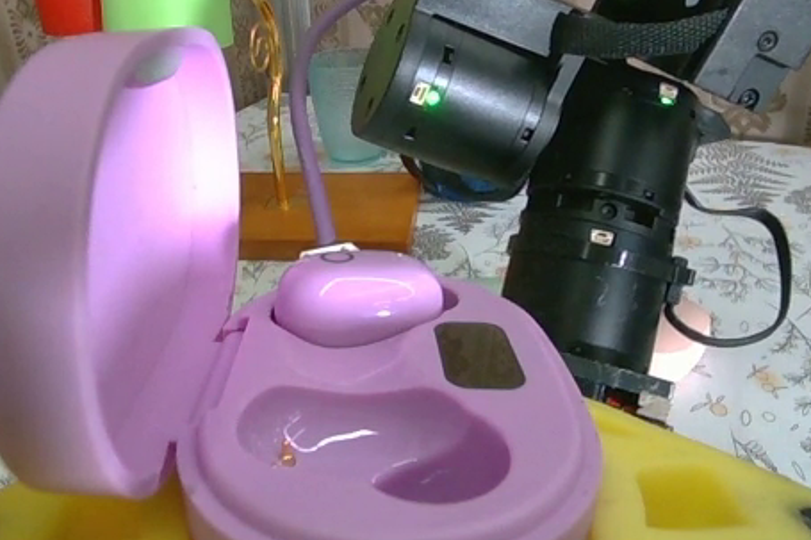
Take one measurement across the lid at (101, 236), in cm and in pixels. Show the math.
Actual size ≈ 3.5 cm
Endpoints: (101, 34), (101, 492)
Size in the image = 492 - 34 = 458 px
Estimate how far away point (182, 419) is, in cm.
6.6
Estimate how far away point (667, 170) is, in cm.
24.2
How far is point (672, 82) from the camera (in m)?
0.24
